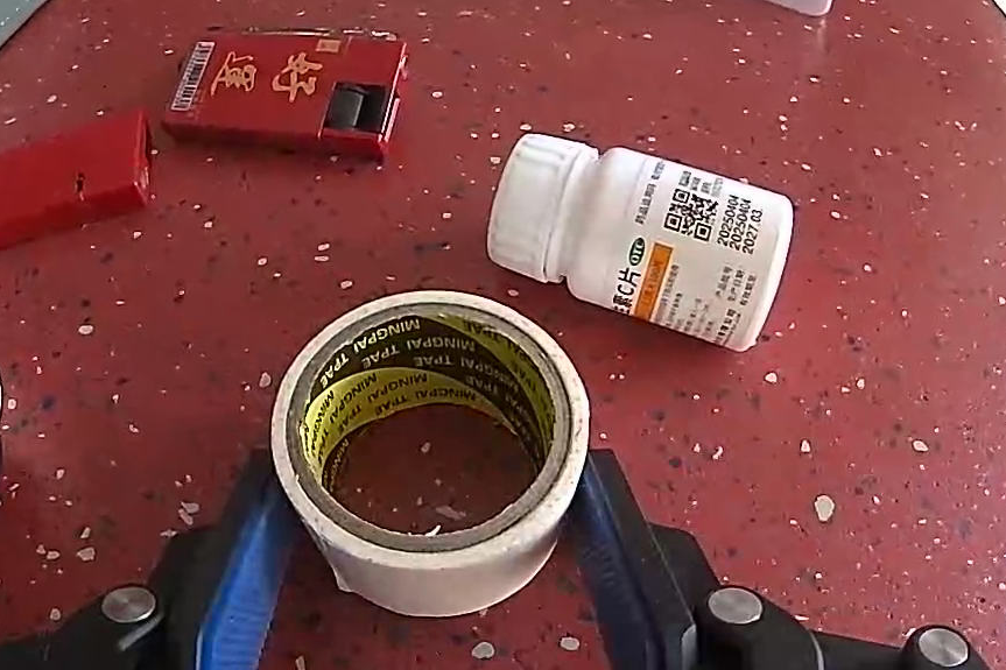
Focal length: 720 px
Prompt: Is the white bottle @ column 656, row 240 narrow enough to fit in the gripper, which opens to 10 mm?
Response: no

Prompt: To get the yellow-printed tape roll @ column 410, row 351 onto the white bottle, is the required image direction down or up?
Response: up

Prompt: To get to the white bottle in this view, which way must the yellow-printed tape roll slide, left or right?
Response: right

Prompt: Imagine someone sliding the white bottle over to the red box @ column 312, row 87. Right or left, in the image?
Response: left

